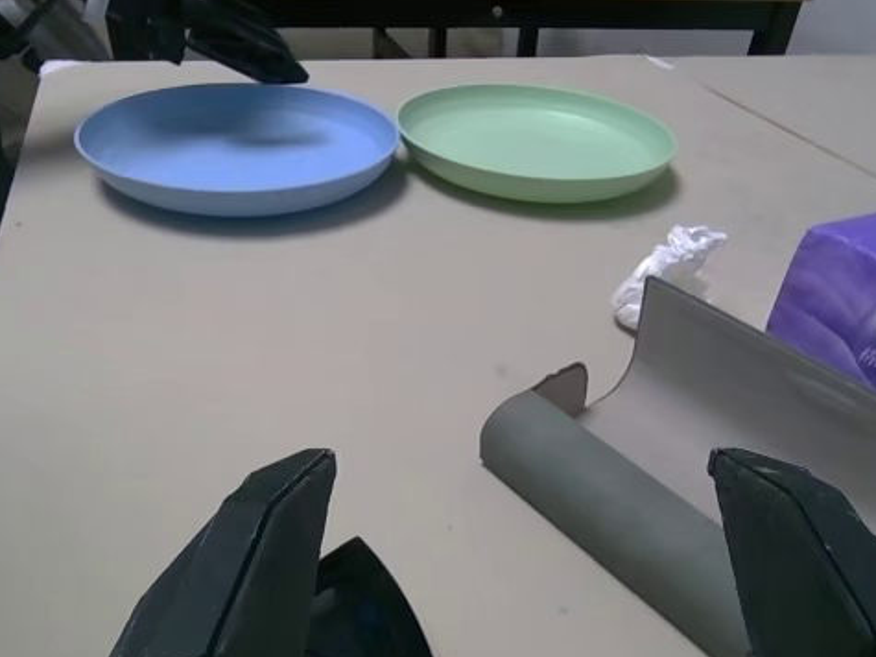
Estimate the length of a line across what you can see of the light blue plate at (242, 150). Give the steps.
Real size ≈ 18.5 cm
Edge pixels: (80, 150), (395, 150)
Size in the image = 395 - 80 = 315 px
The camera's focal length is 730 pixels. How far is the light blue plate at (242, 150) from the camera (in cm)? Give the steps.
Distance = focal length · real size / size in the image = 730 · 18.5 / 315 = 42.9 cm
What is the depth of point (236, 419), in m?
0.271
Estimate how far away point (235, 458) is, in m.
0.255
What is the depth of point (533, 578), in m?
0.224
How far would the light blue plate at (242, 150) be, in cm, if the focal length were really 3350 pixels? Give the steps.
Distance = focal length · real size / size in the image = 3350 · 18.5 / 315 = 196.7 cm
